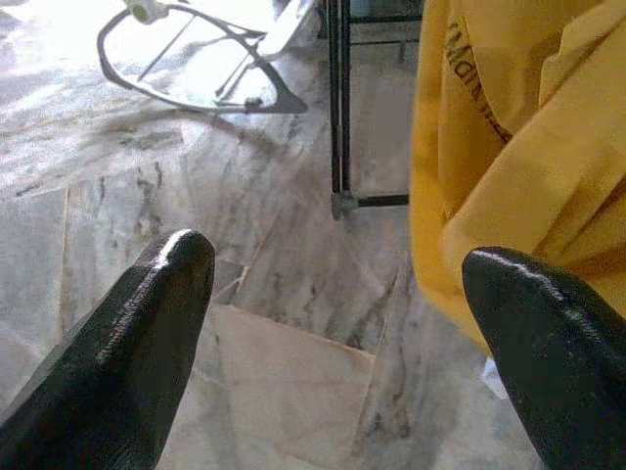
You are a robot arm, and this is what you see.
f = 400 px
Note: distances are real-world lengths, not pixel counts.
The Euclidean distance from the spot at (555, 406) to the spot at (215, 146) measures 103.6 cm.
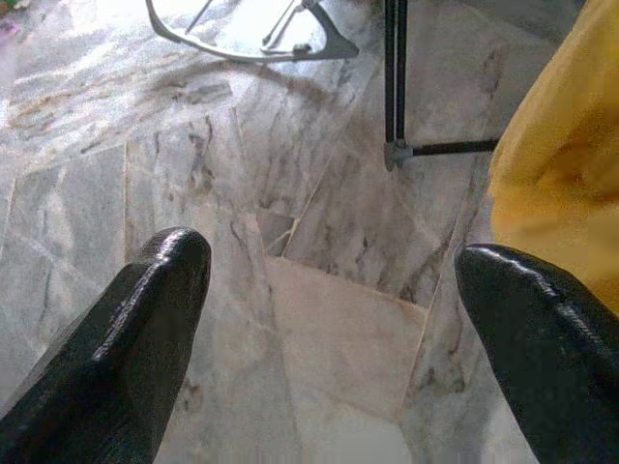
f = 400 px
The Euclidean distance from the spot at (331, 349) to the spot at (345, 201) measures 30.5 cm.
